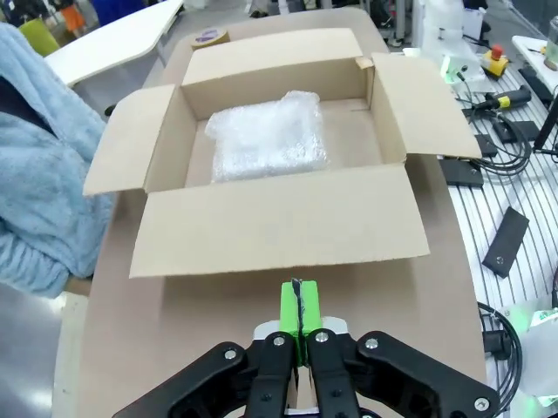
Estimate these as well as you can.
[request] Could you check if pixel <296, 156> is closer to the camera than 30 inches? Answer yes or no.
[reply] Yes.
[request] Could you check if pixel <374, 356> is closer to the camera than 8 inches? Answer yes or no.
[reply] Yes.
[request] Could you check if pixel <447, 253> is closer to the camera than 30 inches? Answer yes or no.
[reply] Yes.
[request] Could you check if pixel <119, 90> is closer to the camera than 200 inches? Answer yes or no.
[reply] Yes.
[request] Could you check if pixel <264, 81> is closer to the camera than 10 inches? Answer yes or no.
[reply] No.
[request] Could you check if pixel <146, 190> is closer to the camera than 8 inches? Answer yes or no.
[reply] No.
